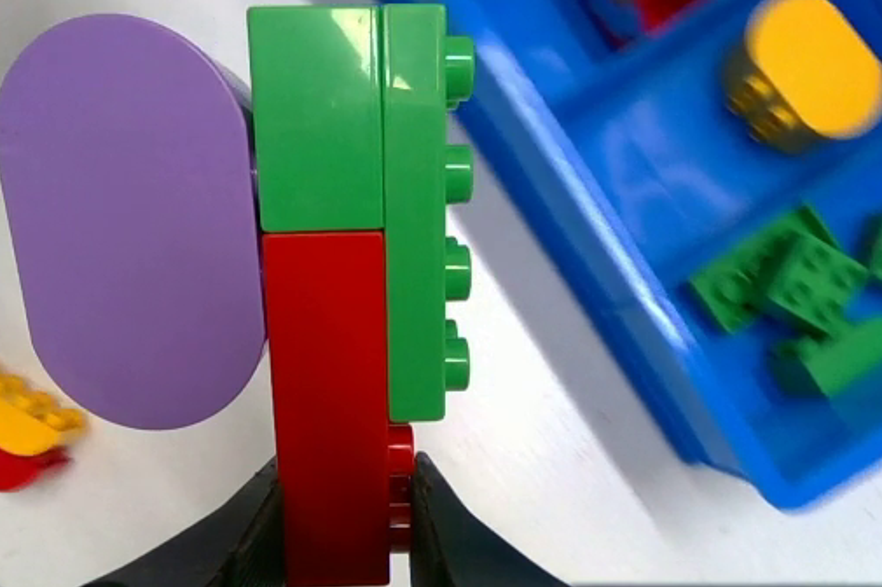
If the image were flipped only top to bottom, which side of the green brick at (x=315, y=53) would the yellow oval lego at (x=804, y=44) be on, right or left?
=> Right.
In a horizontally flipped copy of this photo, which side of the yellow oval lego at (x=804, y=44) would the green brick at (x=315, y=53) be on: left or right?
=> Right.
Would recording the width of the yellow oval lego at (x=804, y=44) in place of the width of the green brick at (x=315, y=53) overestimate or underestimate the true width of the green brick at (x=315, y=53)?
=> Overestimate.
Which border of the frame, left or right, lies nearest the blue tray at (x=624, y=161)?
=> Right.
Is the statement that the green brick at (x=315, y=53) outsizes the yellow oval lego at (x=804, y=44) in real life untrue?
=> Yes.
